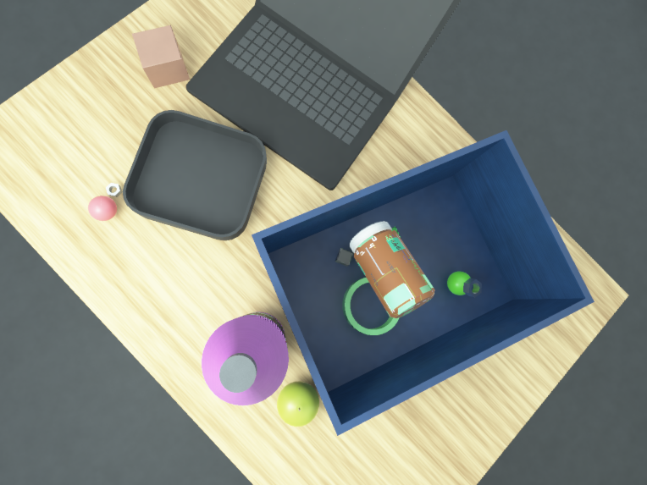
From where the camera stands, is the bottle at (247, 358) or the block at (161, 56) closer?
The bottle
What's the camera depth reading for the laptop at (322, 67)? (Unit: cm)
70.7 centimeters
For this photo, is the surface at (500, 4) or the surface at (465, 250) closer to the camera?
The surface at (465, 250)
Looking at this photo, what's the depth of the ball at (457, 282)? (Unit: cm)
64.6 centimeters
